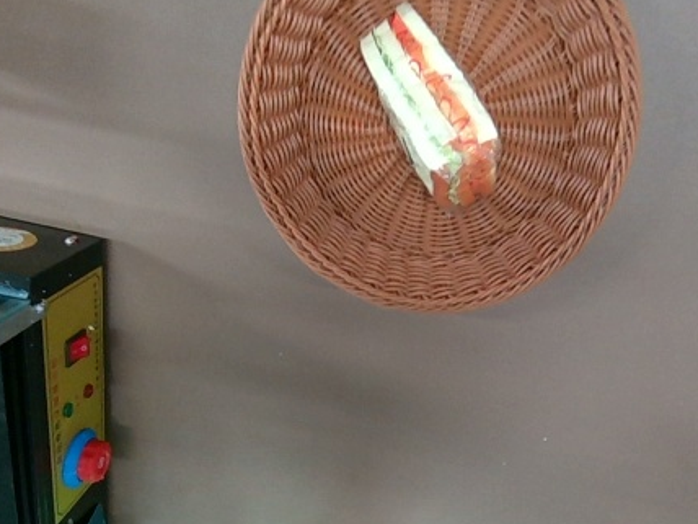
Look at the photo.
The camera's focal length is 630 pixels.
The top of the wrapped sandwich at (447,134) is 13.4 cm above the table.
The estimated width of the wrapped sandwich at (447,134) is 5.6 cm.
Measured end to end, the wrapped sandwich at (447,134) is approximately 14.8 cm.
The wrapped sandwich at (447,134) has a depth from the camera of 40.2 cm.
